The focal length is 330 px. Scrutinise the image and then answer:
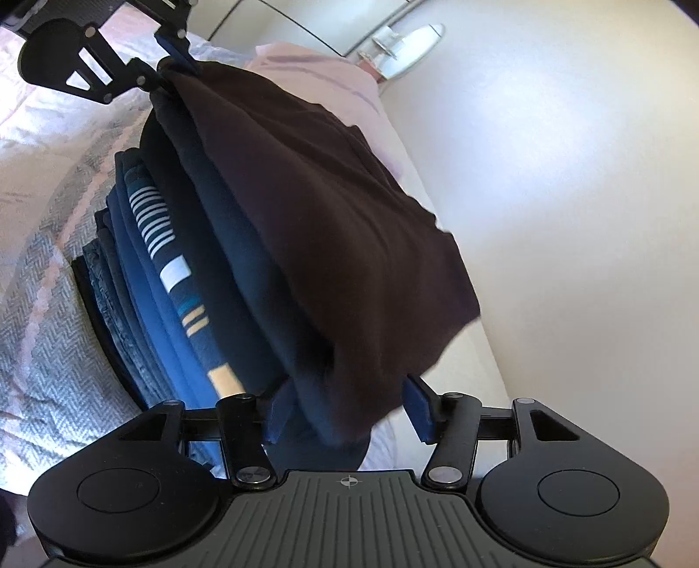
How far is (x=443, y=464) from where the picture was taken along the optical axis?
61 millimetres

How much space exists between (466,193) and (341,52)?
1532mm

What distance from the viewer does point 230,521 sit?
4.4cm

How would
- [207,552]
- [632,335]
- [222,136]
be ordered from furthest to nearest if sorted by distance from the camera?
1. [632,335]
2. [222,136]
3. [207,552]

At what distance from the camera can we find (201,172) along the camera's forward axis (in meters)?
0.14

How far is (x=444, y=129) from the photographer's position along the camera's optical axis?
2.890ft

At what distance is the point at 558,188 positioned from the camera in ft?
1.96

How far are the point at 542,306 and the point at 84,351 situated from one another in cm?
75.5

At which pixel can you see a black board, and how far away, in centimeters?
[96, 315], 29.1 centimeters

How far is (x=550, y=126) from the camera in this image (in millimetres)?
627

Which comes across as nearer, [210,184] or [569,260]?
[210,184]

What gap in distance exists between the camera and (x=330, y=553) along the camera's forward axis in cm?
3.9

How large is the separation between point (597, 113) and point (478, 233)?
47.1 cm

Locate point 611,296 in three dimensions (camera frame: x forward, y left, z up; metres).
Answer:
(0.480, -0.493, 0.014)

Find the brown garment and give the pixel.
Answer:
[341,227]

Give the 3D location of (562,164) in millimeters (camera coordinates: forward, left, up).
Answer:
(595, -488, 323)

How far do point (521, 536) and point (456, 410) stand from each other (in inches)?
1.92

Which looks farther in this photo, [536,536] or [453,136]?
[453,136]

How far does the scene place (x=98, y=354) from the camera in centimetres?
28.5
